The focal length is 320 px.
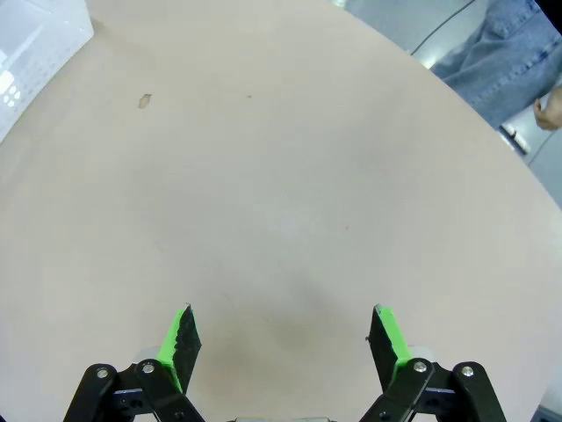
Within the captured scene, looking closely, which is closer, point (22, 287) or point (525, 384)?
point (22, 287)

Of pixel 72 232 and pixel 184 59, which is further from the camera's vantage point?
pixel 184 59

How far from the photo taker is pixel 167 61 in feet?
0.879

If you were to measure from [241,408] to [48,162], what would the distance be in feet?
0.902

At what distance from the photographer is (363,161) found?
0.910ft

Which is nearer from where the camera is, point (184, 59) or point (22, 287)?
point (22, 287)

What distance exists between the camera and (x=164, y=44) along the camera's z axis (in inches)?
10.67

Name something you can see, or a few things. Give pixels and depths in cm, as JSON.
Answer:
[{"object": "lattice basket", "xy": [35, 44], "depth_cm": 18.8}]

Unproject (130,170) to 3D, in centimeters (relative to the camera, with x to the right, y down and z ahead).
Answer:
(-12.8, -4.4, 24.6)

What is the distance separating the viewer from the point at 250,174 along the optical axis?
260 millimetres

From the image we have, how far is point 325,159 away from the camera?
0.892 ft

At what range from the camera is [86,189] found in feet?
0.781

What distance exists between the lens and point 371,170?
10.91 inches

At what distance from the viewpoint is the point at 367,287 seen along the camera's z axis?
0.258 meters

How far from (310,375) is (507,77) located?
70.0 cm

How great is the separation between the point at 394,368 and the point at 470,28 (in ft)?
7.385

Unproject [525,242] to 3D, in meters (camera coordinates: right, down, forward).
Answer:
(0.285, 0.023, 0.295)

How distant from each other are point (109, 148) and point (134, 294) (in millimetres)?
128
